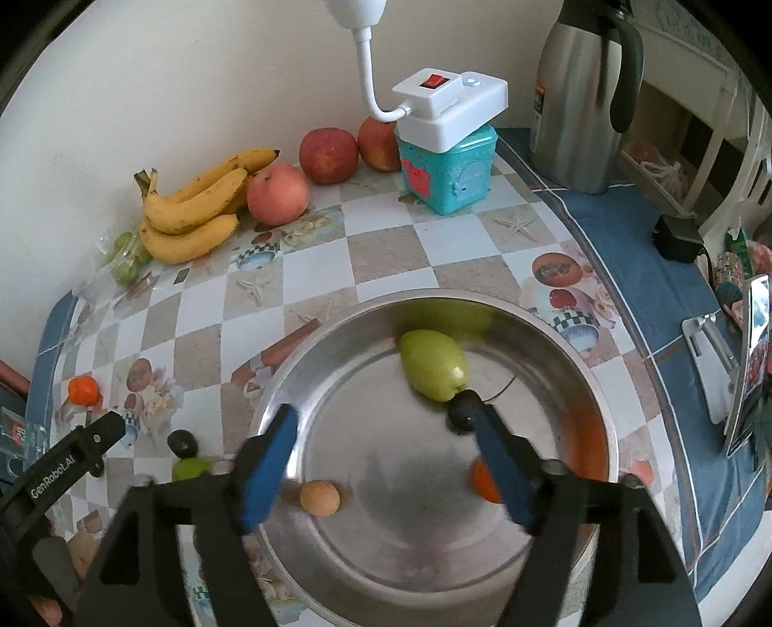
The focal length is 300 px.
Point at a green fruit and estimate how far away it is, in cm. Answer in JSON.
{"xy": [434, 364], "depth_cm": 17.6}
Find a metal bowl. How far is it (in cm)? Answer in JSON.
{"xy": [566, 350], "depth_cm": 16.6}
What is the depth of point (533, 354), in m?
0.18
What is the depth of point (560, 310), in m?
0.21
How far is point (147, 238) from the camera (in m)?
0.28
